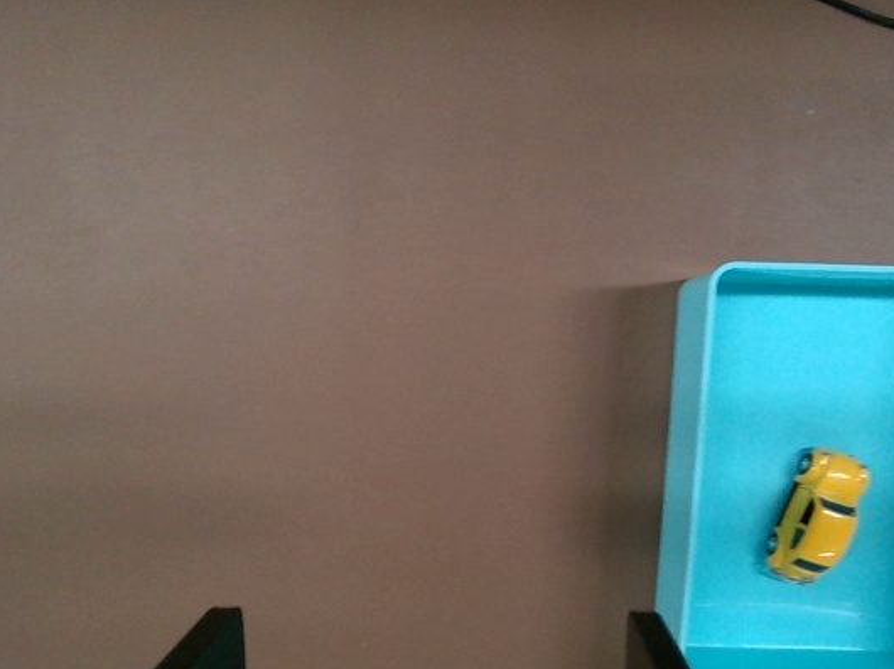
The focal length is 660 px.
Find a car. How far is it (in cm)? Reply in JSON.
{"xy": [812, 535], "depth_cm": 49.9}
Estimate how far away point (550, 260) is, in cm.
50.8
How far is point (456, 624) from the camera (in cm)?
55.7
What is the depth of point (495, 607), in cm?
55.4
